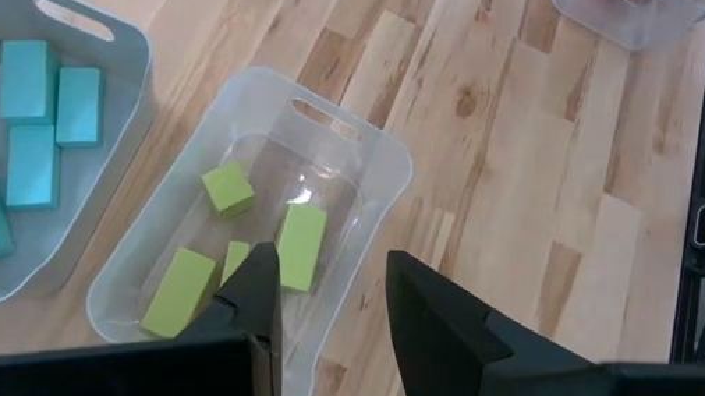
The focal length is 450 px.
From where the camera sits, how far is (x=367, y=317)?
36.2cm

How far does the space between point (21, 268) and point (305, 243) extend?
0.665 feet

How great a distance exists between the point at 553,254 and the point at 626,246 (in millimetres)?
80

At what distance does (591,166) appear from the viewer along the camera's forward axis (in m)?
0.458

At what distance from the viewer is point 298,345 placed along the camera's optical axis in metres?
0.342

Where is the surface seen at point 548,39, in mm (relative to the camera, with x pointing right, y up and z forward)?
(206, 167, 488)

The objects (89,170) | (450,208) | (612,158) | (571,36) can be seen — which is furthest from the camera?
(571,36)

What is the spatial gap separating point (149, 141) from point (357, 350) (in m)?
0.234

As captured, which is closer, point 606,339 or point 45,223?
point 45,223

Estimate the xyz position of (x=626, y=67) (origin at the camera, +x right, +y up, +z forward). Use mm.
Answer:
(295, 141, 505)

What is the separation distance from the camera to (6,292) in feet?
0.961

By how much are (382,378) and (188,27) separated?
0.337 meters

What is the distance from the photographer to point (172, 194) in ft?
1.024

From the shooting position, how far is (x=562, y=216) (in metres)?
0.434

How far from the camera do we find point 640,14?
1.534 feet

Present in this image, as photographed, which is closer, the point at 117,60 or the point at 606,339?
the point at 117,60

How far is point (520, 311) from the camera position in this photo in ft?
1.304

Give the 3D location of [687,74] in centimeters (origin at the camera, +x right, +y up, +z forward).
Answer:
(37.3, 13.8, 52.6)

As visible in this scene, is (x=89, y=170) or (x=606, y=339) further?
(x=606, y=339)

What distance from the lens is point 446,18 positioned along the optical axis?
1.514 ft

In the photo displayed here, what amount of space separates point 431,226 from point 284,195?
0.129m

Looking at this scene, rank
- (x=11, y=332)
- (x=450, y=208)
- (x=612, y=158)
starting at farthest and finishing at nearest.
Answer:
(x=612, y=158)
(x=450, y=208)
(x=11, y=332)

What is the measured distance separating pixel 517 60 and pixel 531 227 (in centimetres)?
17.4
